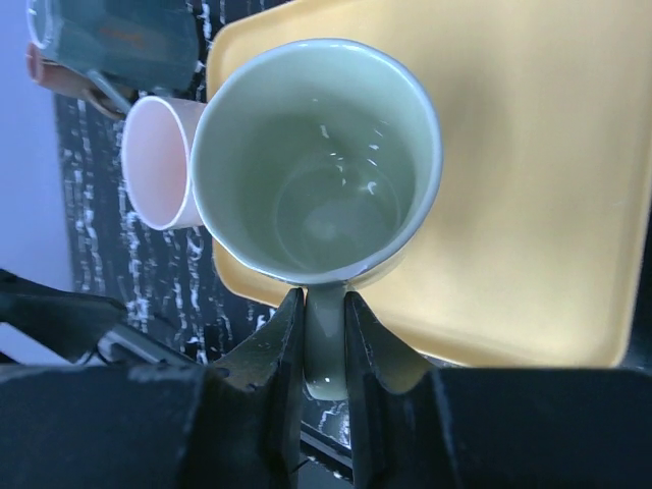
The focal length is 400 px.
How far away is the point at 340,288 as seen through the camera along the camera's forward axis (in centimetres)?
12.9

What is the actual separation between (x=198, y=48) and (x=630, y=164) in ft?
1.140

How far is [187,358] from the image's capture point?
450mm

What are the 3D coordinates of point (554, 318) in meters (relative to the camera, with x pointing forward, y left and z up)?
(0.199, -0.113, -0.035)

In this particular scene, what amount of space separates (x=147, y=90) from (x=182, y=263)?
174 millimetres

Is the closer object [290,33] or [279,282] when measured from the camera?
[290,33]

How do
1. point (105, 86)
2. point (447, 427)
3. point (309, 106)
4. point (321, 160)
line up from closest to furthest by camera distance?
1. point (447, 427)
2. point (309, 106)
3. point (321, 160)
4. point (105, 86)

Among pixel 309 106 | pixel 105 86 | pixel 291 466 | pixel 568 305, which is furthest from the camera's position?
pixel 105 86

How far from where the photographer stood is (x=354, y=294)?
0.135 m

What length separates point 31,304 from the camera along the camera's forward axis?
0.233 m

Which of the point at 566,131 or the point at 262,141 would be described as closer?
the point at 262,141

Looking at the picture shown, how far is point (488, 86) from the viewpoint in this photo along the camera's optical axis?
205 millimetres

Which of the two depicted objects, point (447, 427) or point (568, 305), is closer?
point (447, 427)

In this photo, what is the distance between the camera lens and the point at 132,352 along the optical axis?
0.534 metres

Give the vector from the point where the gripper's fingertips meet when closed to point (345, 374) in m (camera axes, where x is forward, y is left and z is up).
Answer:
(-0.028, -0.007, -0.019)

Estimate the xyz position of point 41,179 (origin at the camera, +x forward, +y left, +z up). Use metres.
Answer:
(0.638, 0.467, 0.112)

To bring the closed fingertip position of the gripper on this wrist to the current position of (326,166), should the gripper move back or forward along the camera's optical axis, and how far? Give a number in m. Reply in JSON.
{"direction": "forward", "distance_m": 0.024}

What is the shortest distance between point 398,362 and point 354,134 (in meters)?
0.101

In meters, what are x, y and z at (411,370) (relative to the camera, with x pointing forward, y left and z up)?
(0.076, -0.015, -0.023)

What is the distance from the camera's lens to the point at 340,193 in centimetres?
17.2

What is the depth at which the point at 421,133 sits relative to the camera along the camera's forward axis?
123mm

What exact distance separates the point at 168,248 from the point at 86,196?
0.235 m

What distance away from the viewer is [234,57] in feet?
1.069

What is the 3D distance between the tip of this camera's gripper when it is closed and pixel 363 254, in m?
0.023

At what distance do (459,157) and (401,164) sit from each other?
0.090 m

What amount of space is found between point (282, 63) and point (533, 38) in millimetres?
135

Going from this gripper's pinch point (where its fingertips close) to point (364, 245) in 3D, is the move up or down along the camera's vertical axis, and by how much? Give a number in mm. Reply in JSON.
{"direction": "up", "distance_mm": 21}
